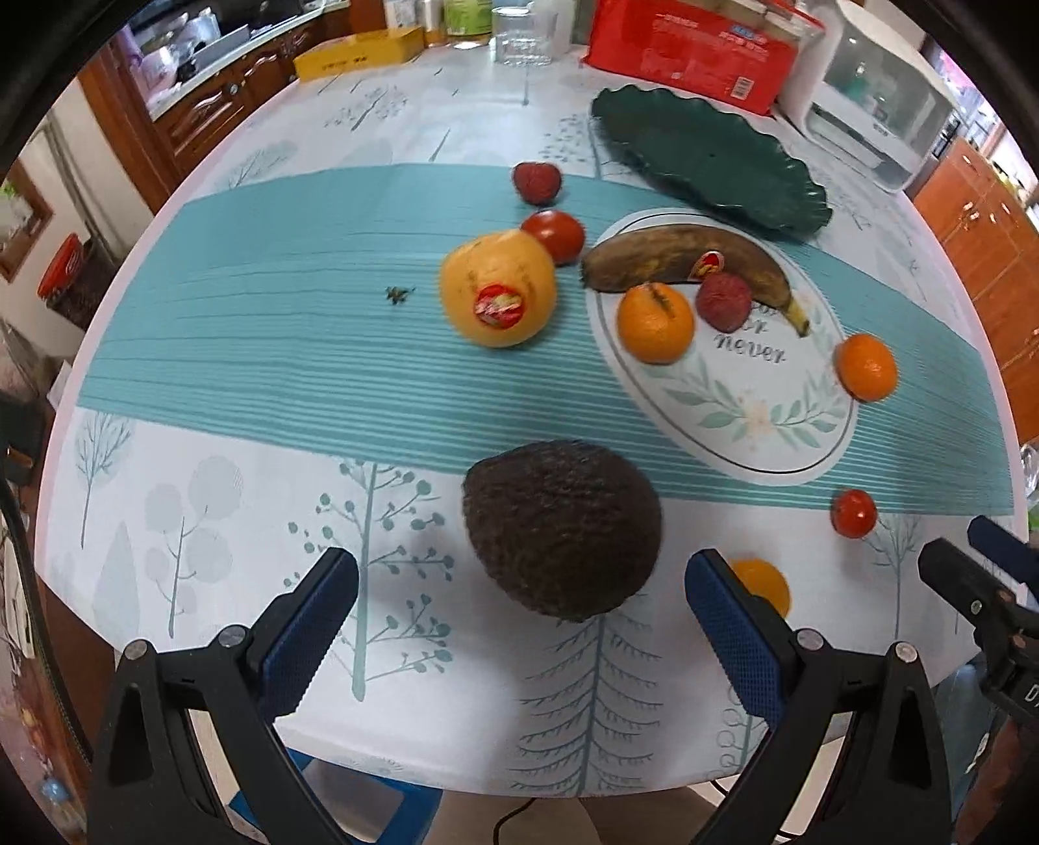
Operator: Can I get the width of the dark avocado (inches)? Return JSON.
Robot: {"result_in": 2.5}
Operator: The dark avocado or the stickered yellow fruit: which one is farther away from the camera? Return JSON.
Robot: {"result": "stickered yellow fruit"}
